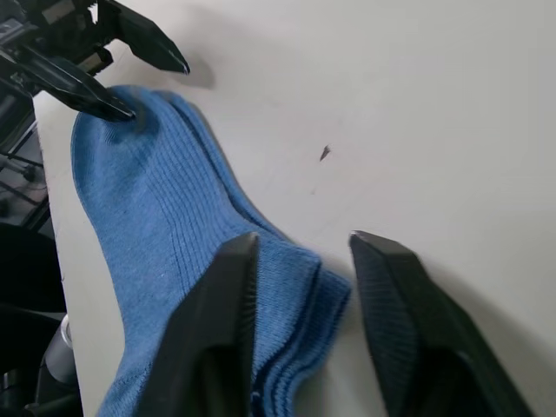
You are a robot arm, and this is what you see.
Query: Work out how far point <195, 122> is from the camera's viewpoint. (Unit: centimetres) Leave out the unit.
Result: 19.5
Query: Work out how far point <73, 188> is from the camera's viewpoint. (Unit: centimetres) Leave out the unit.
Result: 25.6
Query: Work out how far point <140, 150> is from the camera's viewpoint. (Unit: centimetres) Leave out the unit.
Result: 20.7
Query: Work out how far point <356, 165> is from the camera's viewpoint. (Unit: centimetres) Leave out the unit.
Result: 13.6
Query: Work out how far point <304, 191> is from the camera's viewpoint. (Unit: centimetres) Leave out the unit.
Result: 14.4
Query: Work out how far point <100, 225> is from the camera's viewpoint. (Unit: centimetres) Leave out the unit.
Result: 19.5
Query: Please report the distance between the lens and point <235, 75>. (Unit: centimetres) Leave out the unit.
Result: 20.3
